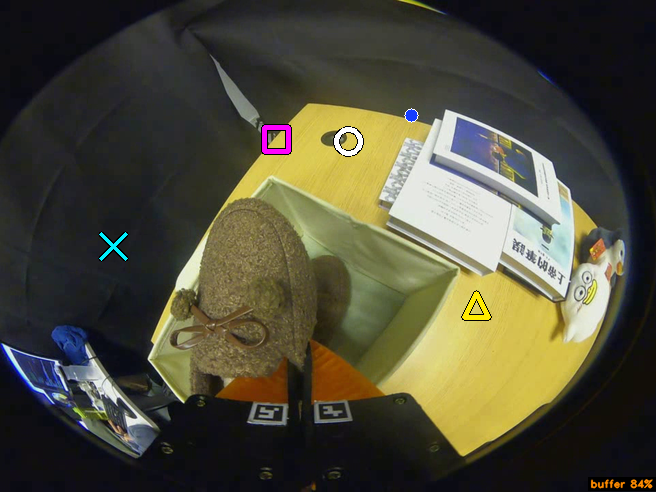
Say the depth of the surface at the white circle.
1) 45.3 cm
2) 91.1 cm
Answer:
1)
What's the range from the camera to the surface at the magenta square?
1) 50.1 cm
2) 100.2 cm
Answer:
1)
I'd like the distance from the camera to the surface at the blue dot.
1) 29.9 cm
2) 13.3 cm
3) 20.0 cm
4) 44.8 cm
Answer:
4)
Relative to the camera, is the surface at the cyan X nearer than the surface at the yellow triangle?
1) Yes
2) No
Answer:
2)
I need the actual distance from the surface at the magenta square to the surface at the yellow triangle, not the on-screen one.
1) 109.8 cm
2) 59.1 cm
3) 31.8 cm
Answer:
2)
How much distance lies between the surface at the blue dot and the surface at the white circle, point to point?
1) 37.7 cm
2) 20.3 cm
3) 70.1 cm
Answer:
2)
